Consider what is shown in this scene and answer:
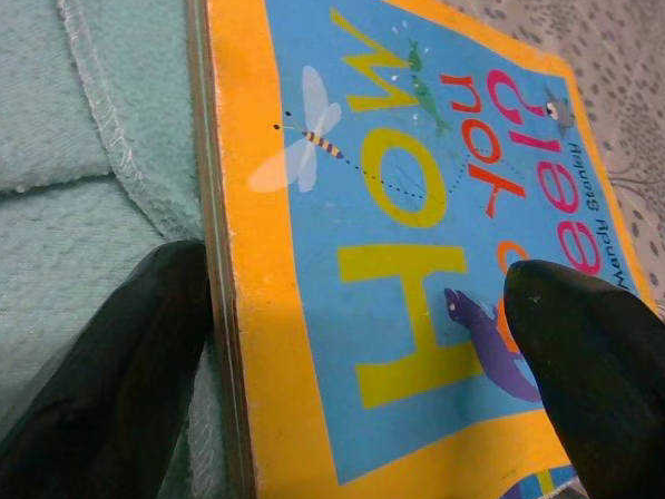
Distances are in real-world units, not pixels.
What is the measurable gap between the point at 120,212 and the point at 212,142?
25mm

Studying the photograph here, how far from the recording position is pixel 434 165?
0.13m

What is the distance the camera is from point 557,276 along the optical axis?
0.275 feet

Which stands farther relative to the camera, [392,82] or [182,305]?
[392,82]

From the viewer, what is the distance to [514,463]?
0.11 m

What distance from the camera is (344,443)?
0.287 feet

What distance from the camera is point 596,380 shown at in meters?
0.07

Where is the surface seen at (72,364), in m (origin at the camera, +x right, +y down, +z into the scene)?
(-0.035, 0.016, 0.062)

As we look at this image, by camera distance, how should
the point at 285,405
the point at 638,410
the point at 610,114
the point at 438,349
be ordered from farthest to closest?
the point at 610,114 > the point at 438,349 > the point at 285,405 > the point at 638,410

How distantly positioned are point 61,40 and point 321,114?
57 millimetres

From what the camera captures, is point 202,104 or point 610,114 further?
point 610,114

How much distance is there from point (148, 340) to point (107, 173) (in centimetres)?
4.5

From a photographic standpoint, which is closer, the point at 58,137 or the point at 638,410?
the point at 638,410

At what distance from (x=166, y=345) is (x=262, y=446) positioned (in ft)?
0.08

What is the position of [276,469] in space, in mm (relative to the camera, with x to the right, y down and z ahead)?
(-10, 38, 79)

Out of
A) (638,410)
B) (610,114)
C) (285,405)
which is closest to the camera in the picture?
(638,410)

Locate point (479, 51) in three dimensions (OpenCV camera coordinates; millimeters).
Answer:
(54, -73, 166)

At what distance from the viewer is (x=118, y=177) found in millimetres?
96

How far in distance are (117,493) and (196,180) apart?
0.06 metres

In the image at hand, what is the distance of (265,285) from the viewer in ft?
0.29

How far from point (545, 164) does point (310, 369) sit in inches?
5.26

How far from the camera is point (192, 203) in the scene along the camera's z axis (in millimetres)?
101

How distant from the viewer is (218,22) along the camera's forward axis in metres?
0.10
